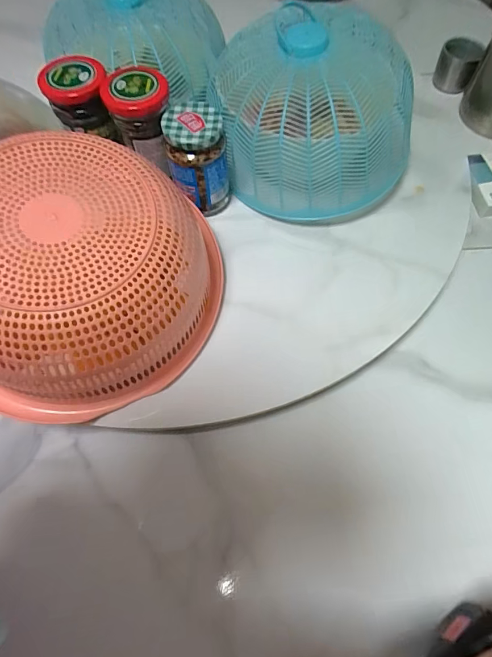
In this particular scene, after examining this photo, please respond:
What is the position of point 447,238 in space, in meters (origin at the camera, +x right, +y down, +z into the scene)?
(0.230, -0.102, 0.427)

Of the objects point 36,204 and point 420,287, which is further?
point 420,287

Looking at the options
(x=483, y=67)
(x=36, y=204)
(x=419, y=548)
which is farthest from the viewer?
(x=483, y=67)

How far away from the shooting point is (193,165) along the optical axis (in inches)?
14.94

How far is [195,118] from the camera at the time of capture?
367 millimetres

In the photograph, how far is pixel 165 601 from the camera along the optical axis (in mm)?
308

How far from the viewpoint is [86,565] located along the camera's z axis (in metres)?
0.32

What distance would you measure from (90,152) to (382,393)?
13.29 inches

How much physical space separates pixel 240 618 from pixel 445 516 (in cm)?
19.2

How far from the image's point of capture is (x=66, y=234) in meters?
0.28

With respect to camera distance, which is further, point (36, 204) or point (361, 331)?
point (361, 331)

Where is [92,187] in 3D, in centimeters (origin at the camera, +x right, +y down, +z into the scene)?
(-11.6, -10.8, 29.7)

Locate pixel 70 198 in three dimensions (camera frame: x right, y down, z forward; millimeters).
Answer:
(-131, -97, 291)

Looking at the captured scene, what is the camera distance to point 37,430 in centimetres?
37.5

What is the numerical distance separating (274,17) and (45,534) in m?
0.53

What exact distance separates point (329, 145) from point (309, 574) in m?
0.41

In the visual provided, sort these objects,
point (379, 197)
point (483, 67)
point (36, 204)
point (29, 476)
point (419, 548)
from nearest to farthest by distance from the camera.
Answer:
1. point (36, 204)
2. point (419, 548)
3. point (29, 476)
4. point (379, 197)
5. point (483, 67)

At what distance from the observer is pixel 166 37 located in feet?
1.62

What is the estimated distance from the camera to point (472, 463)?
1.154 ft

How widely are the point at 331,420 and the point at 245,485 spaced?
10.2cm

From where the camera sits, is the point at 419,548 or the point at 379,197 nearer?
the point at 419,548

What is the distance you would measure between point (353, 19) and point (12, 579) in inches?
22.77

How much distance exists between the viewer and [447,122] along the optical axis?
50.0cm
